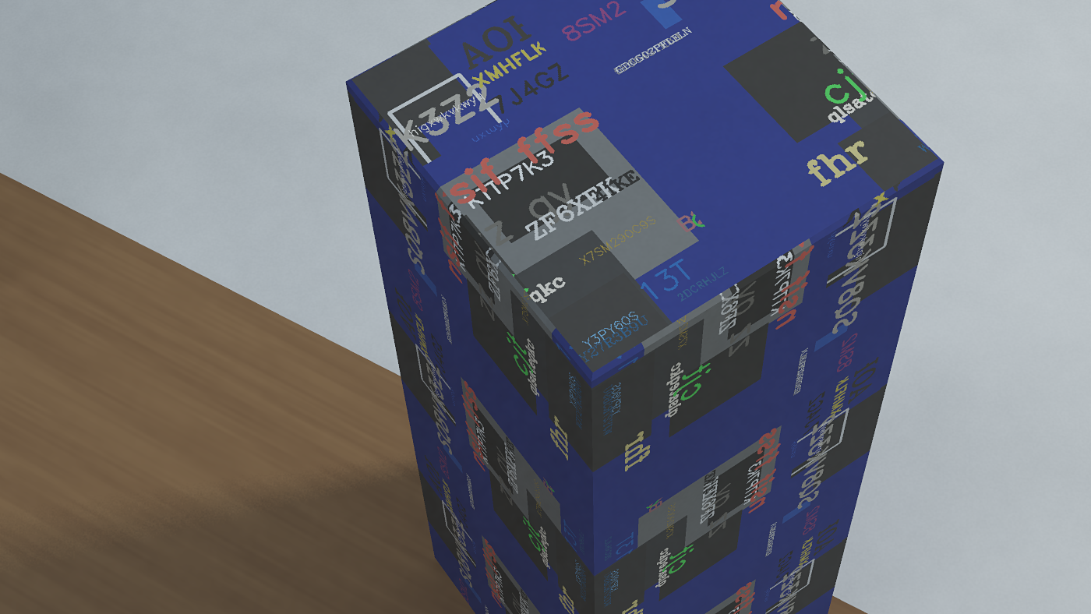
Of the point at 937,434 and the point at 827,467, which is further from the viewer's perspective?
the point at 937,434

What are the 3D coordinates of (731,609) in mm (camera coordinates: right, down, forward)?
(41, 67, 413)

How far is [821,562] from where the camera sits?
429mm

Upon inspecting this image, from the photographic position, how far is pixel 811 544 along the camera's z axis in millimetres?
413

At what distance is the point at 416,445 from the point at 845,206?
0.511ft

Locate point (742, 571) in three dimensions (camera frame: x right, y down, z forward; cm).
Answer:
(4.2, 5.6, 39.8)

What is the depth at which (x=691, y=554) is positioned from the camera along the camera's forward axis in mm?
370

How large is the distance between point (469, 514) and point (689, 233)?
13.7 cm

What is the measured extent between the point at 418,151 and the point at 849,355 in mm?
91

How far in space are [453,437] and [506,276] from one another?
99 mm

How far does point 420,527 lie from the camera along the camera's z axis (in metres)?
0.487

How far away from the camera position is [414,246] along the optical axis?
33.4 centimetres

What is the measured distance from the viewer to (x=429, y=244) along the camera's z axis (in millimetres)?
324

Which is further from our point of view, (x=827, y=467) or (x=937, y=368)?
(x=937, y=368)

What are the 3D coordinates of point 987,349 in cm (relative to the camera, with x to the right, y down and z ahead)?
(12.1, 1.2, 51.2)

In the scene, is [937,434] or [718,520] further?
[937,434]

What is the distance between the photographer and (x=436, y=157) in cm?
30.6

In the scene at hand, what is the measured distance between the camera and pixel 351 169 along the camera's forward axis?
0.550m

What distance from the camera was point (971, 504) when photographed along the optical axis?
48.7 cm

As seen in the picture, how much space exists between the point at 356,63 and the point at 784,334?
28.4cm

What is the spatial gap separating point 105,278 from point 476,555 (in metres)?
0.160
